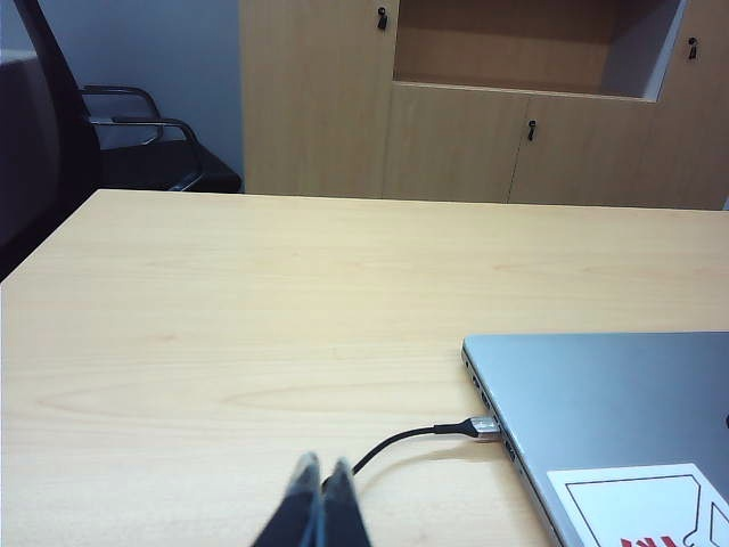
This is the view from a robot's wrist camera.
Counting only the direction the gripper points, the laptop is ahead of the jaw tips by 0.177m.
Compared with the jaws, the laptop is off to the right.
